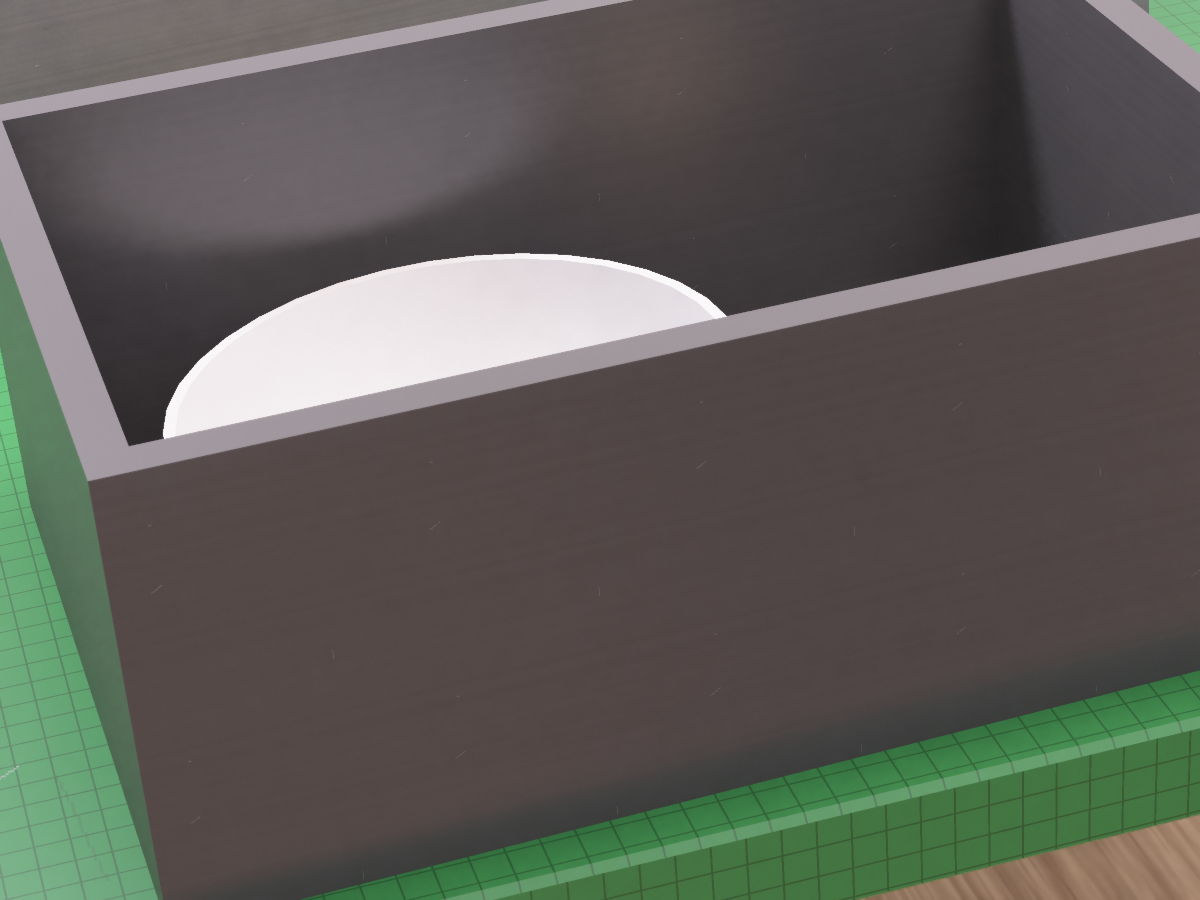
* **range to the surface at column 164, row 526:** 0.657 m
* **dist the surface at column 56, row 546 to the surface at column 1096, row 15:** 0.303 m
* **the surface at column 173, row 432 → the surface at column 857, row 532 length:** 0.179 m
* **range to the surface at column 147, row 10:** 0.944 m
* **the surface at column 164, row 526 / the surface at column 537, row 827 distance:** 0.126 m
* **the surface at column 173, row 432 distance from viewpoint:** 0.779 m
